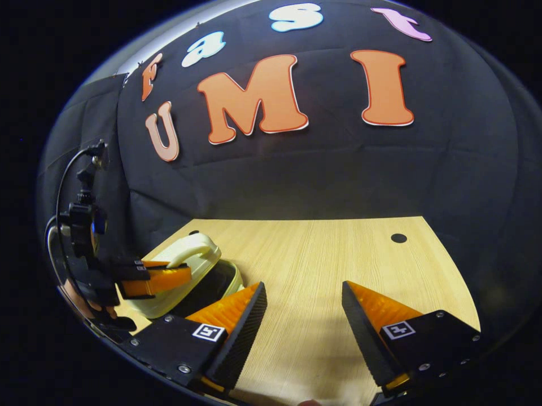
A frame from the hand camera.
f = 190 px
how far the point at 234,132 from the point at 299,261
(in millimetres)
Estimated: 513mm.
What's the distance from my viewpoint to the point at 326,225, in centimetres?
It's about 62.3cm away.
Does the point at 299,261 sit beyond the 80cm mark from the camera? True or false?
false
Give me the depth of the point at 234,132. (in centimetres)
Looks like 56.8cm.
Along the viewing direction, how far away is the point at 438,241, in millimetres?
I'd estimate 354mm.
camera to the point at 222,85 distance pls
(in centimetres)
The camera is 47.9cm from the point at 222,85.
